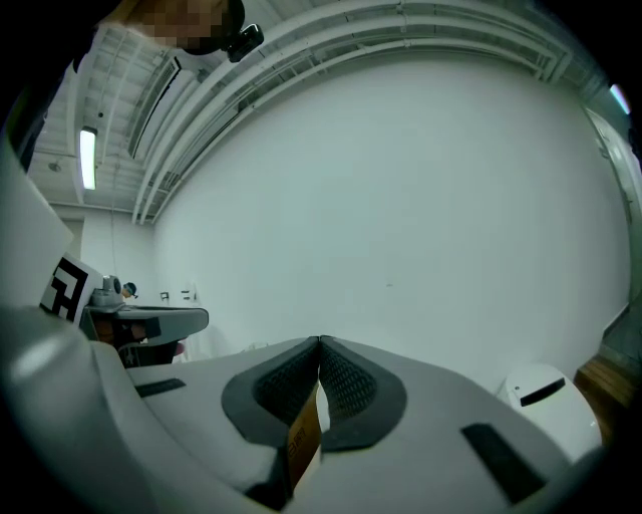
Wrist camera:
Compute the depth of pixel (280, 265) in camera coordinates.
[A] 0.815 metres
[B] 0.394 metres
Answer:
A
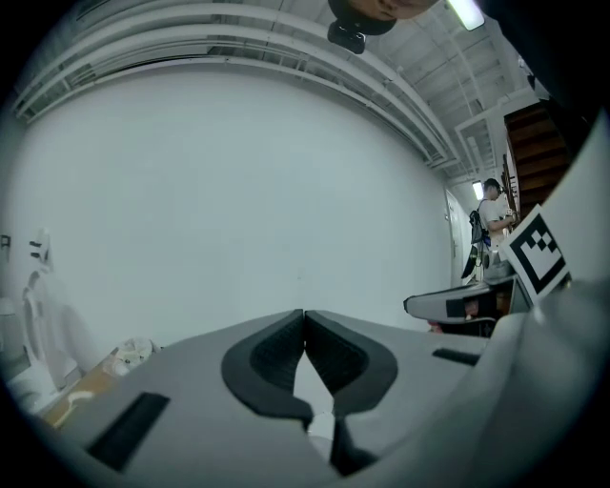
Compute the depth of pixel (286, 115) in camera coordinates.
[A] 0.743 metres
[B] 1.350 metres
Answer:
A
